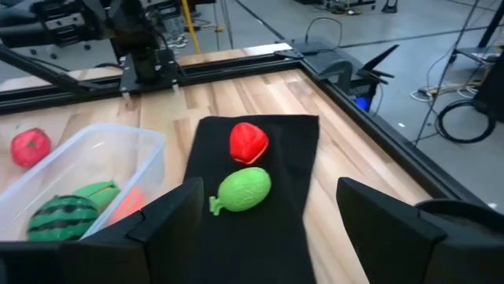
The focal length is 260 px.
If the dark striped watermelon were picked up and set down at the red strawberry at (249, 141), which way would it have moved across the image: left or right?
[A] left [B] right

[B]

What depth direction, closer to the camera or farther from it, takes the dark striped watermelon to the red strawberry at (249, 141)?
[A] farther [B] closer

[A]

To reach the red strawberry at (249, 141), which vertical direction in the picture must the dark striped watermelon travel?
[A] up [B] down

[A]

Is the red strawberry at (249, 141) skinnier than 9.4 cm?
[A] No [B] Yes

[B]

